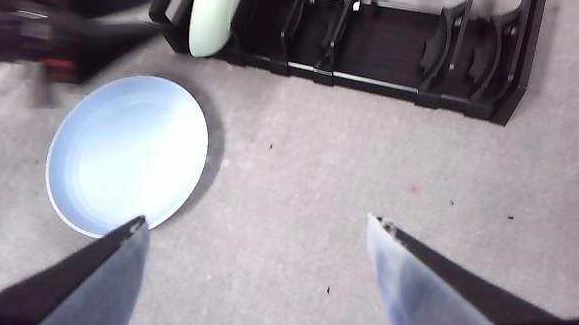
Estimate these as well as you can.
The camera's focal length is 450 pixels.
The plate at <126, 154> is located 17.4 inches from the end effector's fingertips.
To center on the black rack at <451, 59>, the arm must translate right.
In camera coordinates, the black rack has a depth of 17.7 inches.
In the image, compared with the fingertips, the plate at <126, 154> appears higher.
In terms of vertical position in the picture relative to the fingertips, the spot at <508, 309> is further down.
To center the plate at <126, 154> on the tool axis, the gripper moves 6.6 inches to the left and 5.5 inches down.
